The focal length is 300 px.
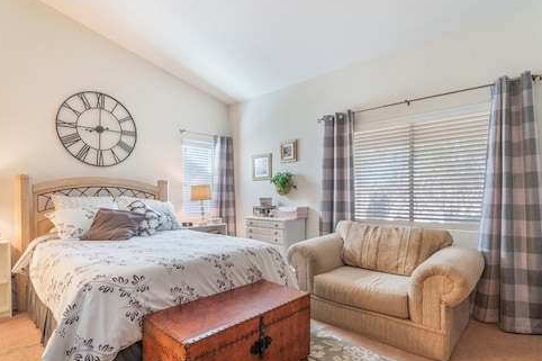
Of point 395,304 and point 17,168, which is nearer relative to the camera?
point 395,304

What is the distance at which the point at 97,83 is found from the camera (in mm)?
3697

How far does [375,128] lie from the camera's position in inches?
135

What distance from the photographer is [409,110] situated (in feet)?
10.5

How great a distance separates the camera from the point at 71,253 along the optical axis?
7.11 ft

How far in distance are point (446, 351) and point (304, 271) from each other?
1180 mm

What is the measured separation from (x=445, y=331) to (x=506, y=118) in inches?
69.2

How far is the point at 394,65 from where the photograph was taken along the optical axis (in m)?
3.32

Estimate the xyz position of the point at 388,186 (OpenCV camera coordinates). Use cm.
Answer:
(127, 7, 334)

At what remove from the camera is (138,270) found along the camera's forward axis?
5.53 ft

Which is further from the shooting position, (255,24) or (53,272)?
(255,24)

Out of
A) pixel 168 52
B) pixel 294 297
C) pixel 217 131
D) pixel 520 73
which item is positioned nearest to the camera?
pixel 294 297

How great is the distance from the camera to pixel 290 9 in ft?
9.38

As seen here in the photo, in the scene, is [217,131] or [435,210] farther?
[217,131]

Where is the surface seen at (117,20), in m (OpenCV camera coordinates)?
(-1.73, -1.78, 3.47)

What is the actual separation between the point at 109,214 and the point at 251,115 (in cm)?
264

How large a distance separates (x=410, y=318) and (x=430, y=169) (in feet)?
5.09

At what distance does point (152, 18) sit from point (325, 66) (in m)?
1.99

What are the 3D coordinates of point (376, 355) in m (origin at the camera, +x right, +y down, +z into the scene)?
(0.73, 1.23, 2.08)

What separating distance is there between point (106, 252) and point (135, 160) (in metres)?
2.09

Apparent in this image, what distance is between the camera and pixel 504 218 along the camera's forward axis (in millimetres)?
2492

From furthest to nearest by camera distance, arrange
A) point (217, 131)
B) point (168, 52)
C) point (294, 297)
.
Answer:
point (217, 131) → point (168, 52) → point (294, 297)

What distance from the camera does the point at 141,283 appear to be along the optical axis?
1647 mm
